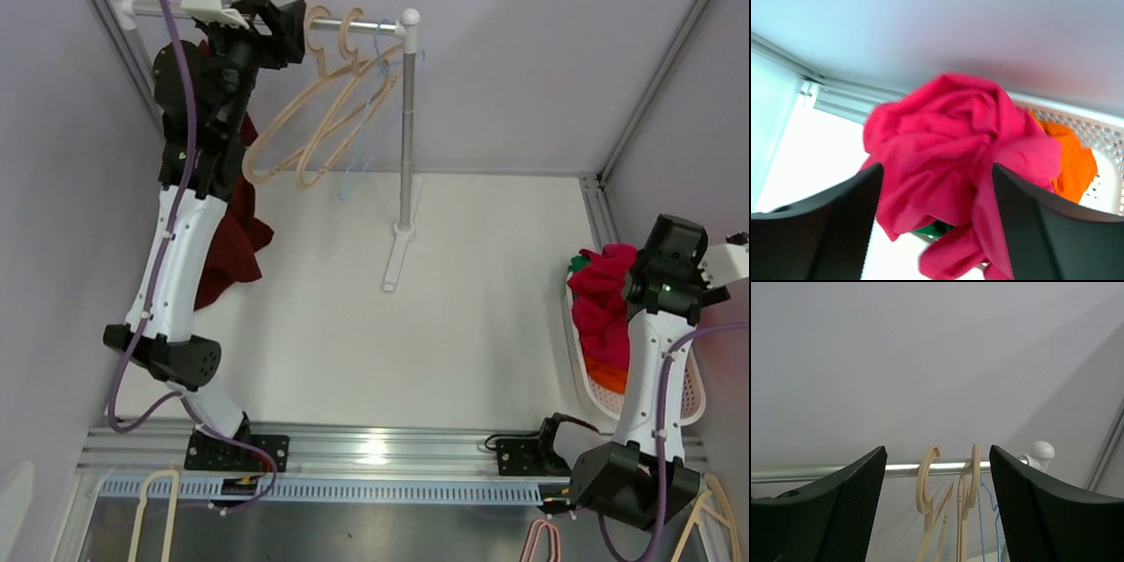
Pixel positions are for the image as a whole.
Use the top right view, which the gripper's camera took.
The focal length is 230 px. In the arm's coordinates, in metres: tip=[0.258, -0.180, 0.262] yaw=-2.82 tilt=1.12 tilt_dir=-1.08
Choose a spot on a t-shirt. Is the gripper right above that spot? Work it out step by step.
T-shirt: pixel (949, 155)
Where the gripper would land: (970, 175)
Offset right in the image ≈ -0.020 m
Offset up in the image ≈ 0.022 m
Image right, in the arm's axes = (cos(yaw), sin(yaw)) = (cos(-2.82), sin(-2.82)) = (-0.949, -0.316)
Image up, in the arm's axes = (-sin(yaw), cos(yaw)) = (0.316, -0.949)
Move = offset right × image right + offset up × image up = -0.020 × (-0.949, -0.316) + 0.022 × (0.316, -0.949) = (0.026, -0.015) m
New position = tip + move = (0.258, -0.180) + (0.026, -0.015) = (0.284, -0.195) m
Distance to move = √(0.026² + (-0.015)²) = 0.030 m
Lined up (within 0.02 m)? 0.030 ≥ 0.02, so no
